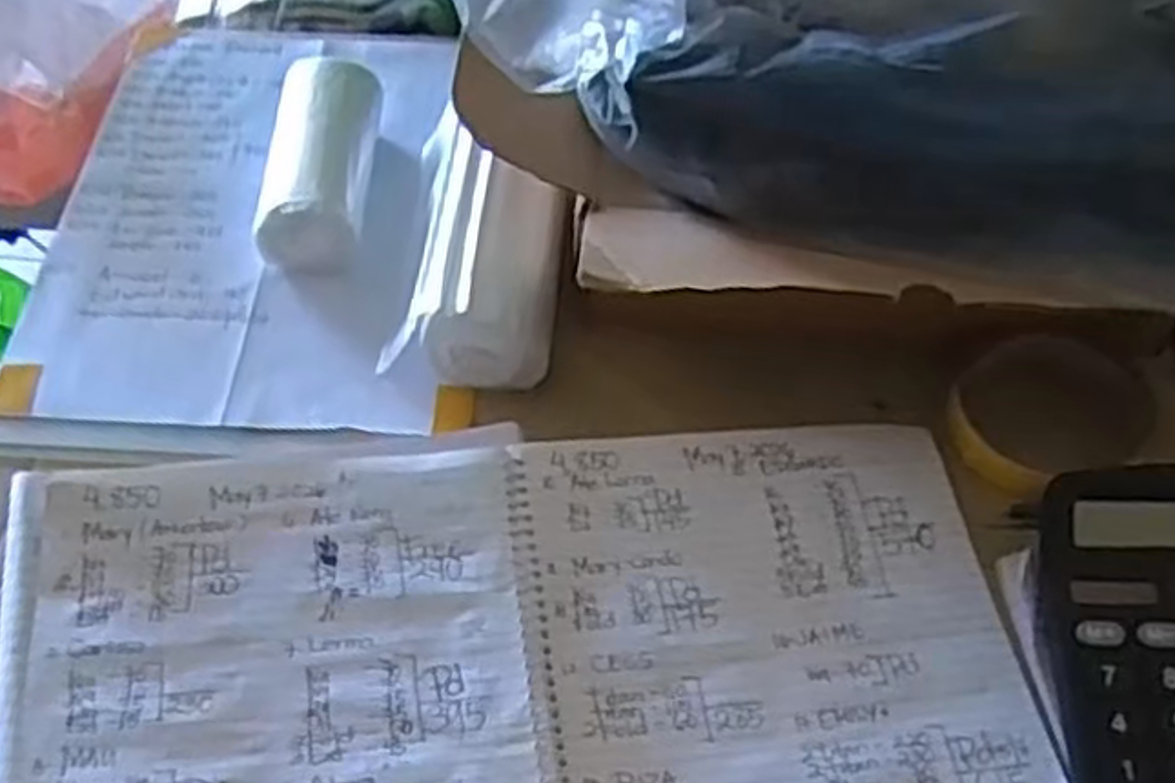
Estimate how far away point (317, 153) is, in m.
0.55
